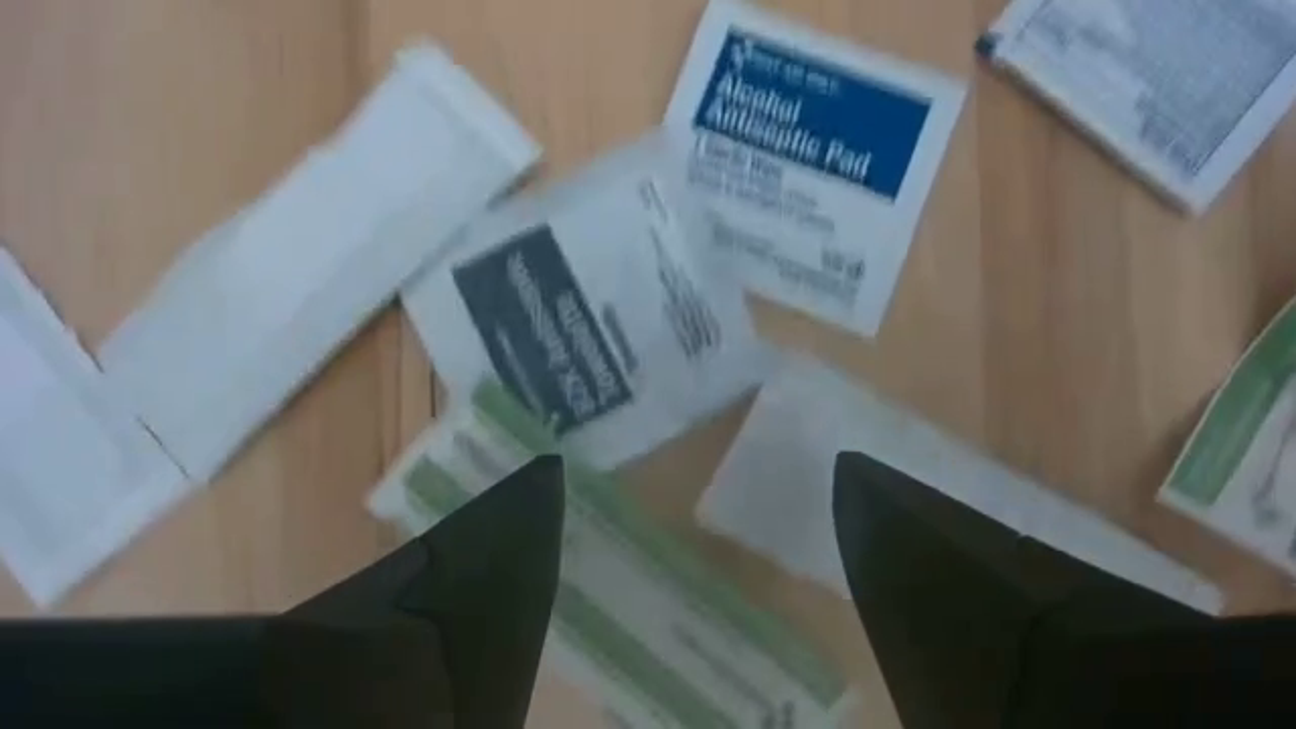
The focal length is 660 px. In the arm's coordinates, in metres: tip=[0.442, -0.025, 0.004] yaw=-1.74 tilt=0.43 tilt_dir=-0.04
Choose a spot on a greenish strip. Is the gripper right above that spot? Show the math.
Greenish strip: at (610, 590)
Where the gripper would land: (703, 473)
Offset right in the image ~ -0.018 m
Offset up in the image ~ -0.021 m
Image right, in the arm's axes = (cos(yaw), sin(yaw)) = (cos(-1.74), sin(-1.74)) = (-0.168, -0.986)
Image up, in the arm's axes = (-sin(yaw), cos(yaw)) = (0.986, -0.168)
Move = offset right * image right + offset up * image up = -0.018 * (-0.168, -0.986) + (-0.021) * (0.986, -0.168) = (-0.018, 0.021) m
Goal = tip + move = (0.442, -0.025) + (-0.018, 0.021) = (0.424, -0.004) m
Length of the move = sqrt((-0.018)**2 + 0.021**2) = 0.028 m
Lined up (within 0.02 m)? 0.028 >= 0.02, so no
